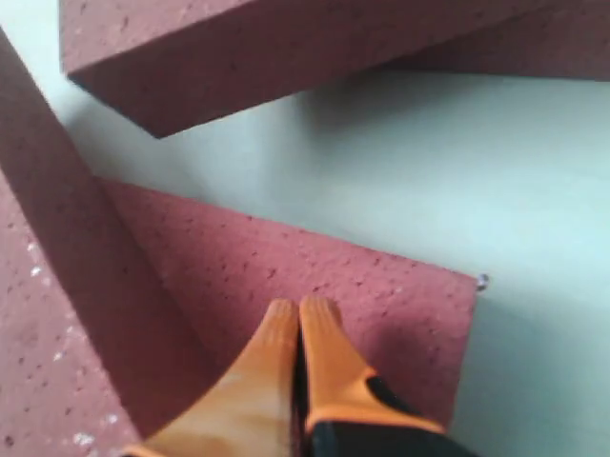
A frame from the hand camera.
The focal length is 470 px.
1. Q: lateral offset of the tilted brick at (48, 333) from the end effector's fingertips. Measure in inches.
Just about 2.4 in to the left.
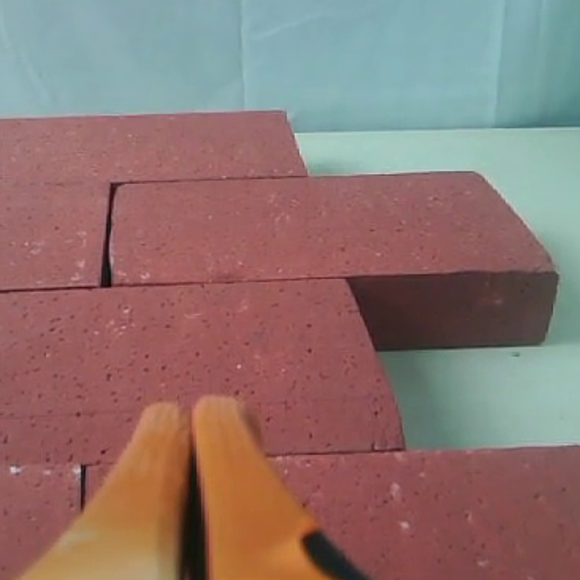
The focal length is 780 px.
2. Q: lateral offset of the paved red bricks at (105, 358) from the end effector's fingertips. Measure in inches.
Just about 1.5 in to the left.
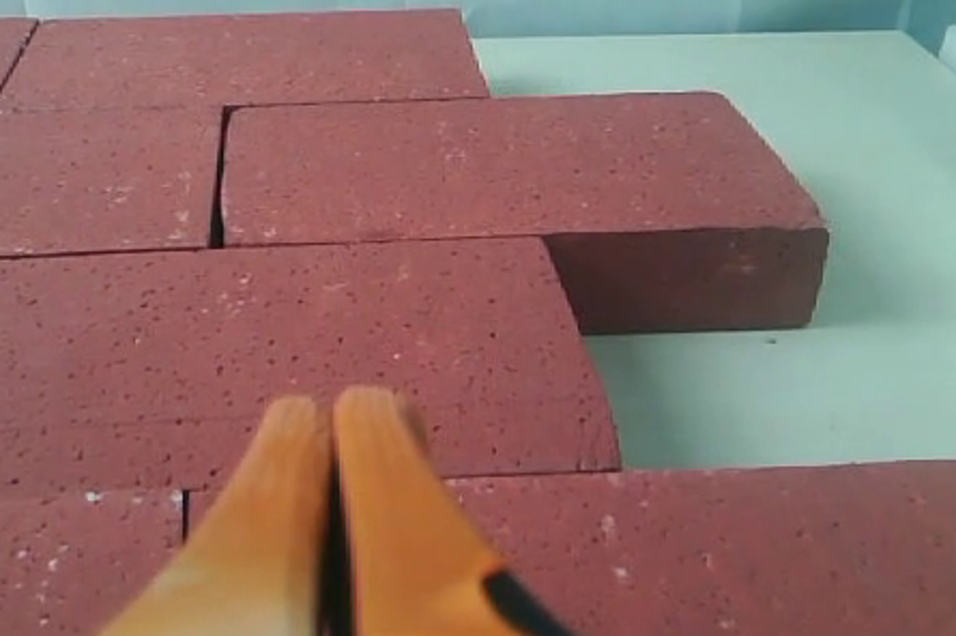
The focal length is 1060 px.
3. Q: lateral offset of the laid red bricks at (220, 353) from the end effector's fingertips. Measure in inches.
Just about 1.5 in to the left.
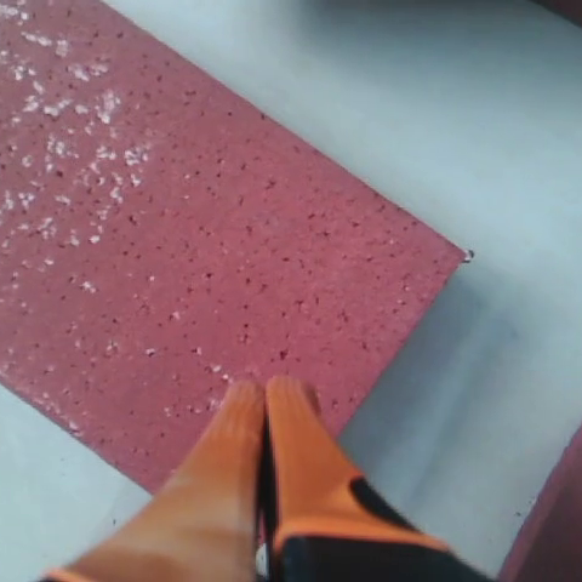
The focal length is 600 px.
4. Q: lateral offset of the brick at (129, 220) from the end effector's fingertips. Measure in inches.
Just about 1.7 in to the left.
